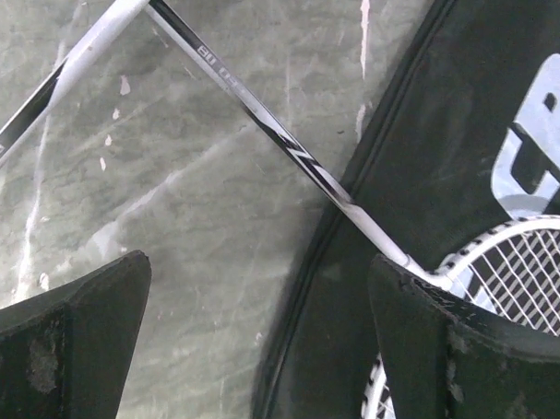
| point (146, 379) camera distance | 17.6 cm. |
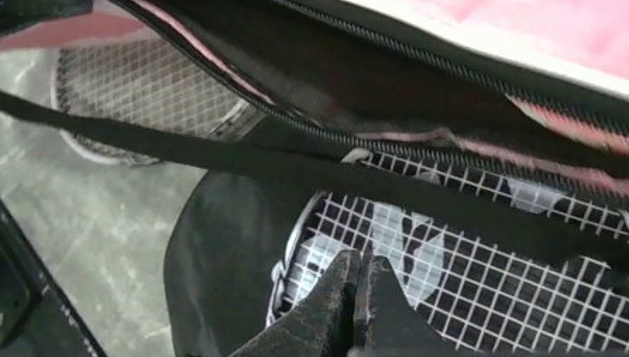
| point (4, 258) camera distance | 50.8 cm. |
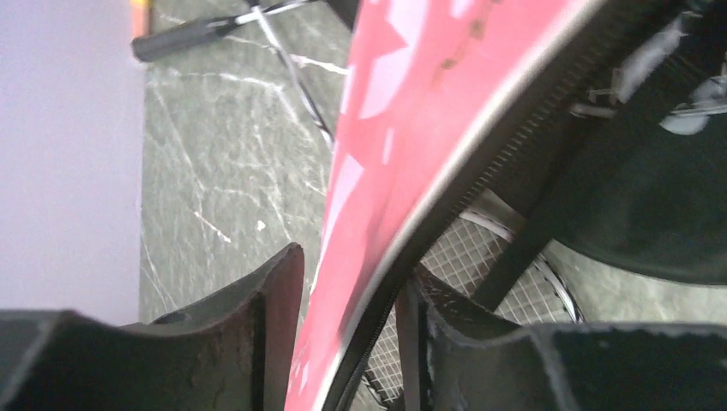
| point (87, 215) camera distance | 52.4 cm. |
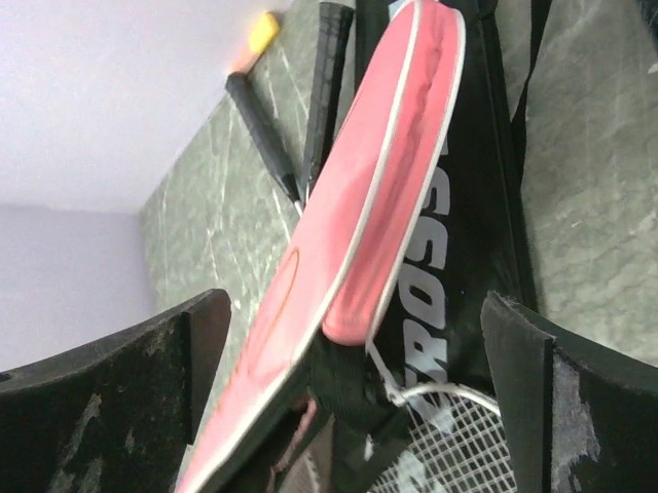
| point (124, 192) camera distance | 84.3 cm. |
